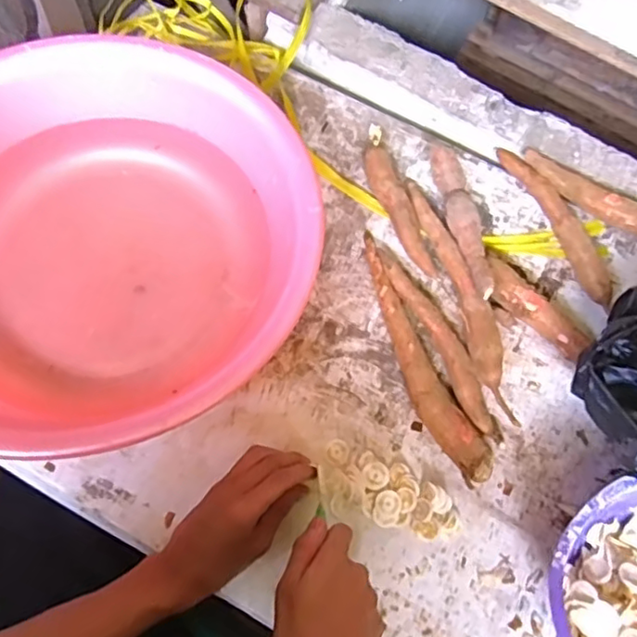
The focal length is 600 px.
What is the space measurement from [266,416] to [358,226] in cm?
23.8

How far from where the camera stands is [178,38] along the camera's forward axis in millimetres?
766

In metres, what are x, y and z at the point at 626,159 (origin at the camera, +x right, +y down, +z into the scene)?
(0.366, -0.189, 0.714)

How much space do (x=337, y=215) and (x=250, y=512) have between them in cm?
34.3

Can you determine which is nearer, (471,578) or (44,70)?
(471,578)

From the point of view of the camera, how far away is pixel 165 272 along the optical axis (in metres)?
0.632

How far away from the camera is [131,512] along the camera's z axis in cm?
55.3

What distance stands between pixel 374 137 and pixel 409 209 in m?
0.098

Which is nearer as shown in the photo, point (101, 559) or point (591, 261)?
point (101, 559)

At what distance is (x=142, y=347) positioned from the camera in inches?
23.87

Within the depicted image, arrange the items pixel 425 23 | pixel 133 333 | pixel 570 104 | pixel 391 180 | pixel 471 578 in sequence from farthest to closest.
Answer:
pixel 570 104 → pixel 425 23 → pixel 391 180 → pixel 133 333 → pixel 471 578

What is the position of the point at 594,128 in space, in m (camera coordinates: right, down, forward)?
(0.695, -0.478, 1.512)

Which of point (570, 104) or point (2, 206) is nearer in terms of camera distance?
point (2, 206)

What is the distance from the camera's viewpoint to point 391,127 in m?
0.732

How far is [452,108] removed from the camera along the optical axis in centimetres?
73.6

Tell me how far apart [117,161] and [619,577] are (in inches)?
24.76

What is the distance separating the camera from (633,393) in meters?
0.555

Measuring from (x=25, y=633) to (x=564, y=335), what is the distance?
0.525 m

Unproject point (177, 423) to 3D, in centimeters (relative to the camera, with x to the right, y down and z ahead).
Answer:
(-11.0, 8.2, 47.1)

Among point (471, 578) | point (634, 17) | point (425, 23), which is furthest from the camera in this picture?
point (425, 23)

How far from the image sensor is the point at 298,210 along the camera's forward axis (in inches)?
22.11

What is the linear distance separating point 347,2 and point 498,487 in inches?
25.18

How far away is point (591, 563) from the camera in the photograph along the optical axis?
0.521 m
